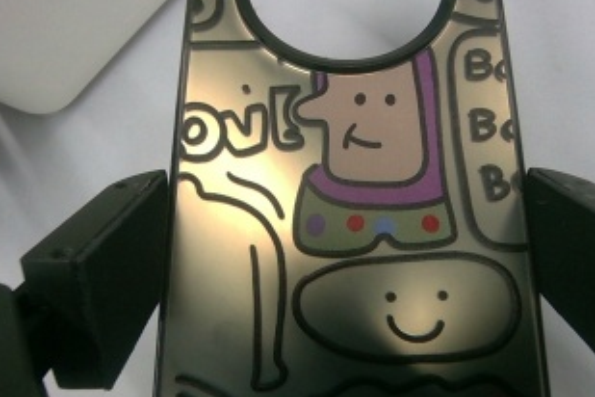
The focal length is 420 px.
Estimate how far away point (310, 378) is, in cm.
7.3
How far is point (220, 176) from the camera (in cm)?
8.3
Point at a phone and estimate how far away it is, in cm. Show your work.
Location: (351, 315)
Opposite edges: (174, 200), (520, 200)
Apparent size = 520 - 174 = 346 px
Actual size: about 6.7 cm
Distance = focal length * actual size / apparent size = 420 * 6.7 / 346 = 8.1 cm
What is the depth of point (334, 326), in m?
0.075
